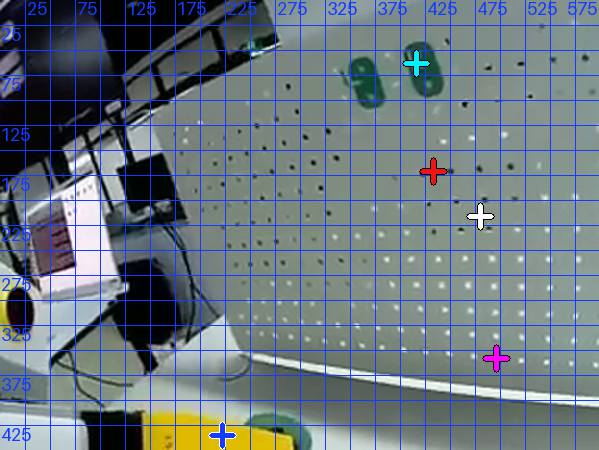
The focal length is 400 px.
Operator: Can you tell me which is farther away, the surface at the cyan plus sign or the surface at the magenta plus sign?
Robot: The surface at the magenta plus sign.
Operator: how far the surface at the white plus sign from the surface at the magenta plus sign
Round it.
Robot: 14 centimeters.
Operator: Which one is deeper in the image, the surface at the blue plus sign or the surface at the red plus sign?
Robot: The surface at the red plus sign.
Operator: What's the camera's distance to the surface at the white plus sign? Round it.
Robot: 31 centimeters.
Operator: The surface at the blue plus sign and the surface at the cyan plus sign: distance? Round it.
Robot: 29 centimeters.
